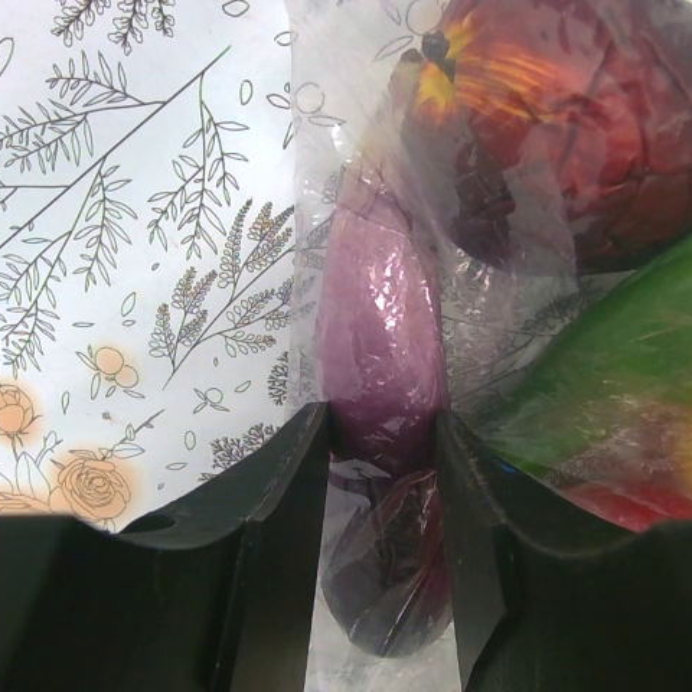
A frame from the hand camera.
Query: From the camera's view, which side of the gripper, right or left, is opposite the side the green vegetable seen at (658, 332) is on?
A. right
B. left
Result: B
Query: Moving the dark maroon fruit seen at (586, 130) the least distance sideways to touch a side border, which border, left or right, would it touch?
A. left
B. right
Result: B
Query: Suppose a hand presses on the camera-view right side of the green vegetable seen at (658, 332) and shoves it sideways; will the green vegetable seen at (658, 332) go away from the gripper or toward the gripper?
A. away from the gripper
B. toward the gripper
Result: B
